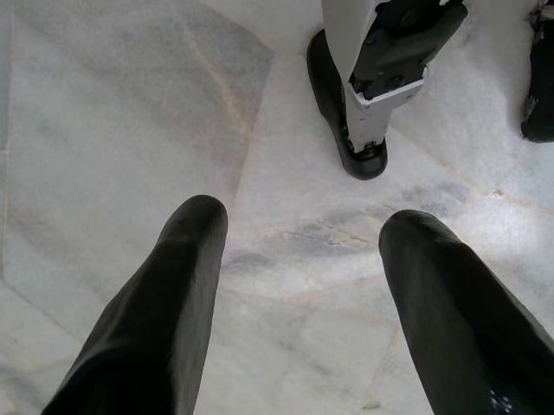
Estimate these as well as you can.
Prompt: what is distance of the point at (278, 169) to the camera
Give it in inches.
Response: 20.4 in.

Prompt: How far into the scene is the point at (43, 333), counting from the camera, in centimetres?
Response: Maybe 62.1 cm.

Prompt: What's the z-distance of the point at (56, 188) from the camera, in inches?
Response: Around 21.0 in.

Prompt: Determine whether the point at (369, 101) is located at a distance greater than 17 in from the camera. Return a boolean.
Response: false

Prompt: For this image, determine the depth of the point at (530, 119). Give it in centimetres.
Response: It's 47.5 cm away.

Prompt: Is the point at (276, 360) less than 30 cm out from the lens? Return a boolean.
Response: false

